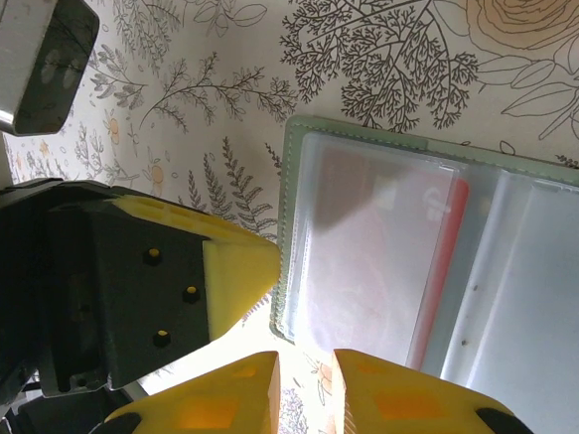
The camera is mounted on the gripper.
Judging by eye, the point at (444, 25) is 4.6 inches from the camera.
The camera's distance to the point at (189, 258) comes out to 4.8 inches.
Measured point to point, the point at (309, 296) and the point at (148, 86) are 6.2 inches apart.
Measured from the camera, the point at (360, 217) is 5.4 inches away.
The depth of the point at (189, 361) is 10.5 inches.
